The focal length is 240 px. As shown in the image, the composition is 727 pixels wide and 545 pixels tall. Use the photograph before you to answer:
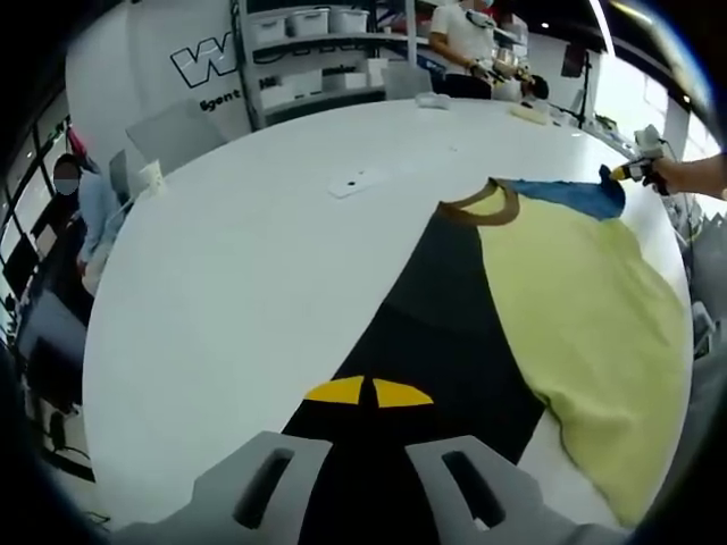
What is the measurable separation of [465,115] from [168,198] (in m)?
0.90

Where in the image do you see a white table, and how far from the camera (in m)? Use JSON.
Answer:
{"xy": [250, 273], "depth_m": 0.214}

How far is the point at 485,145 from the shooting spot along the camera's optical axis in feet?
1.38

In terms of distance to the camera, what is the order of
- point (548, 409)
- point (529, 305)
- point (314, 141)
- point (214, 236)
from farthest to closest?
1. point (314, 141)
2. point (214, 236)
3. point (529, 305)
4. point (548, 409)

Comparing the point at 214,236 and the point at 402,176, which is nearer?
the point at 214,236

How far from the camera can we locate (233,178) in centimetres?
37.9

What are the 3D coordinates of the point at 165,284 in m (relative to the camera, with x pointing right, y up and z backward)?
(-0.243, -0.015, -0.213)

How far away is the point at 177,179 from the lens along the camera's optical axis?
469 mm

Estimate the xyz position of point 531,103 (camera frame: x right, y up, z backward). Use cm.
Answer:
(129.2, 133.6, -122.5)

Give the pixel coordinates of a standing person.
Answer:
(466, 45)

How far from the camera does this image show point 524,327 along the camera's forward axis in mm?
154

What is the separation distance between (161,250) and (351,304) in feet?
1.01

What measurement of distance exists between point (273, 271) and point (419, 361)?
0.15 metres

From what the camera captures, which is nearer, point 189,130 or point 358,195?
point 358,195

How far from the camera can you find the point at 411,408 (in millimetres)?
79

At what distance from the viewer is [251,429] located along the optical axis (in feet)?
0.40

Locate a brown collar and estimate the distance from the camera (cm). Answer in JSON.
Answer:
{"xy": [483, 209], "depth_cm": 25.2}

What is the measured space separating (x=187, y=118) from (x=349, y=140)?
86.0 cm

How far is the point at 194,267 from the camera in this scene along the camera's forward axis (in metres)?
0.23

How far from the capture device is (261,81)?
61.38 inches
